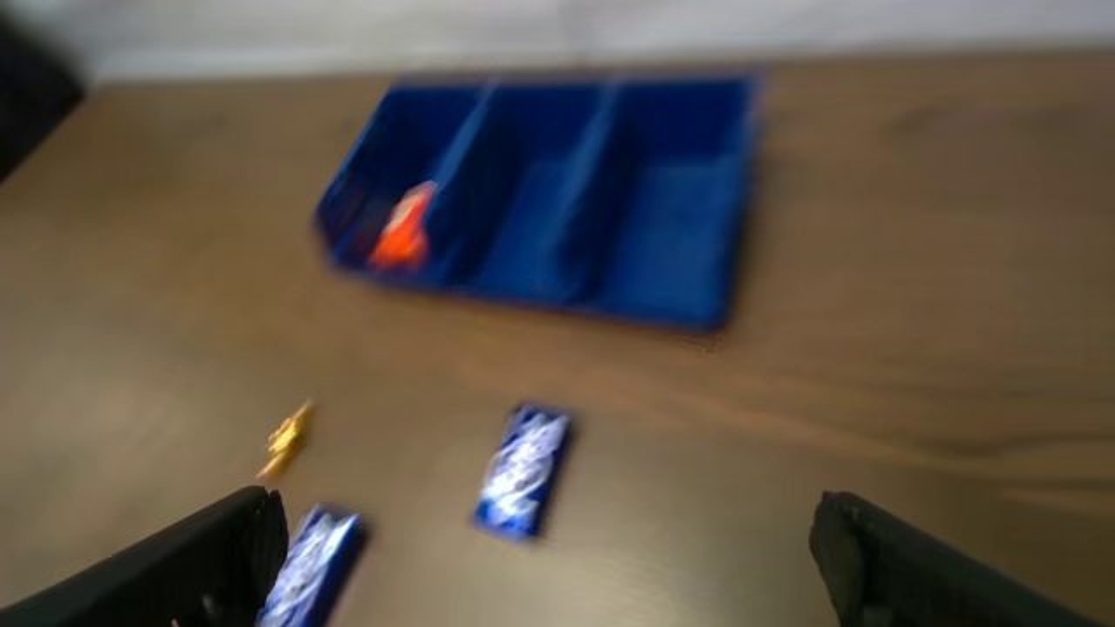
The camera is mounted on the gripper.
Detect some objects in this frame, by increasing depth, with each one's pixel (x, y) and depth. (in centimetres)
1. blue snack packet: [518, 483], 33.6 cm
2. blue snack packet: [328, 540], 34.9 cm
3. gold wrapped candy: [283, 444], 41.3 cm
4. blue compartment tray: [612, 197], 41.6 cm
5. orange wrapped candy: [403, 241], 46.1 cm

